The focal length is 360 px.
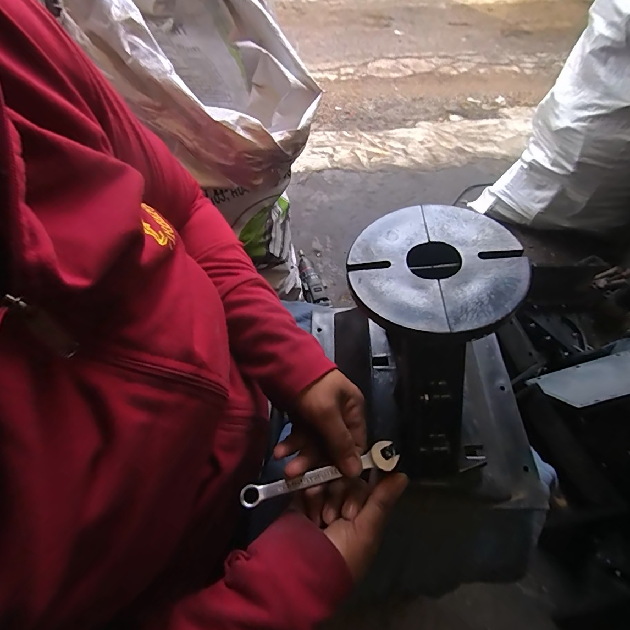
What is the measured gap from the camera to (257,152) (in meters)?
0.447

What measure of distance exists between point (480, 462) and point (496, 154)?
5.681 ft

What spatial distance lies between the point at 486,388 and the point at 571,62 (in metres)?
1.201

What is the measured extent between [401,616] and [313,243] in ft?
3.256

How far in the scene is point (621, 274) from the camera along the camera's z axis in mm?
1013

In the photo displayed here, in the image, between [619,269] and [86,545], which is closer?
[86,545]

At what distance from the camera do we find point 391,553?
1.127 ft

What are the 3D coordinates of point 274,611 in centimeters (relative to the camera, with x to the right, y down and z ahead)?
(-2.7, 19.6, 23.6)

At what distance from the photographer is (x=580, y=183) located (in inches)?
42.95

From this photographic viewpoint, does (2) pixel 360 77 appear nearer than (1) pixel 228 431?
No

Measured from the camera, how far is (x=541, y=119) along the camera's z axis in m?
1.152

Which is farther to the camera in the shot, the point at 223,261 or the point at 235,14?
the point at 235,14

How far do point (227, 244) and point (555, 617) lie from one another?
3.027 ft

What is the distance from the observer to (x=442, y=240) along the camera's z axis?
0.256 metres

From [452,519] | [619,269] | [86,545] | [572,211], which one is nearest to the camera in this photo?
[86,545]

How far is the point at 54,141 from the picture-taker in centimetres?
17.5

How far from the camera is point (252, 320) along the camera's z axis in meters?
0.328

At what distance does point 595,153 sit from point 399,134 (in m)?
0.938

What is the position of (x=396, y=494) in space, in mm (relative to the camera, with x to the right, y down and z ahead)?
(68, 151, 299)

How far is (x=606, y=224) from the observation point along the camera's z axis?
1.163 metres

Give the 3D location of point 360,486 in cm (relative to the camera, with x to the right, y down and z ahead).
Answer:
(4.0, 15.1, 31.2)

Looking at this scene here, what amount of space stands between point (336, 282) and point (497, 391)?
76.1 centimetres

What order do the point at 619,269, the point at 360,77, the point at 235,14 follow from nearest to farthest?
the point at 235,14 → the point at 619,269 → the point at 360,77
